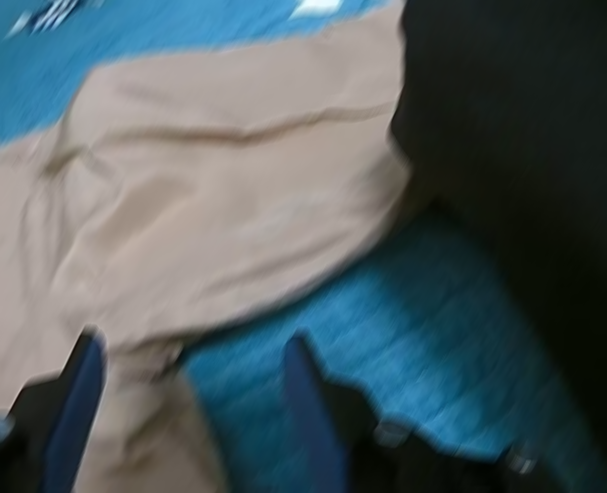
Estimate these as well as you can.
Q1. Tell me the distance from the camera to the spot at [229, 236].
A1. About 192 millimetres

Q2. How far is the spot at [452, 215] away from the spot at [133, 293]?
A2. About 150 millimetres

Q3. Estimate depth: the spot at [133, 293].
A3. About 187 millimetres

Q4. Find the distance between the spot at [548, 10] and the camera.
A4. About 80 millimetres

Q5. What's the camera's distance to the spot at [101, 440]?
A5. About 172 millimetres

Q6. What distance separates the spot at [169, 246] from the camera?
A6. About 197 millimetres

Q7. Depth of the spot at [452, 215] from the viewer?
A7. About 211 millimetres

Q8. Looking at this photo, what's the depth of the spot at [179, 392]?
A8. About 197 millimetres

